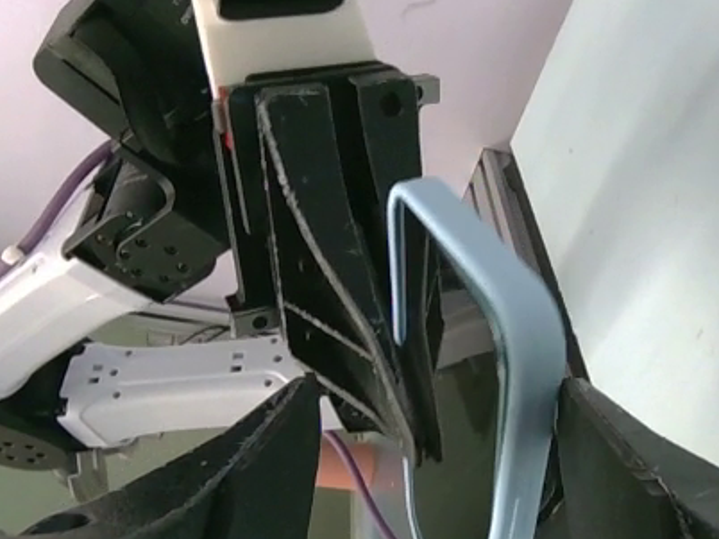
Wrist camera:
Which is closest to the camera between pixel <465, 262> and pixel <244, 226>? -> pixel <465, 262>
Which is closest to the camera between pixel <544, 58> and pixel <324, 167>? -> pixel <324, 167>
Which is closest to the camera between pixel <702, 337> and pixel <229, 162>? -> pixel <229, 162>
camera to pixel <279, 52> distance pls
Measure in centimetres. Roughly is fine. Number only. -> 24
